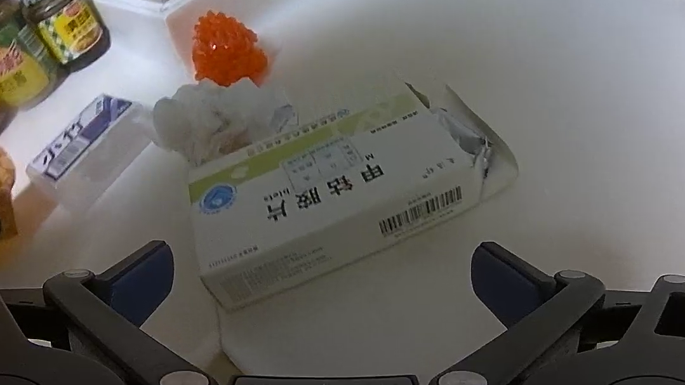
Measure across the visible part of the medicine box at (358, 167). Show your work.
Real span: about 14.0 cm
Edges: (194, 235), (480, 118)
Apparent span = sqrt((480 - 194)^2 + (235 - 118)^2) = 309 px
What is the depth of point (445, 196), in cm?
19.1
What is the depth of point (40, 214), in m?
0.285
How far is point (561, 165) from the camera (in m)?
0.201
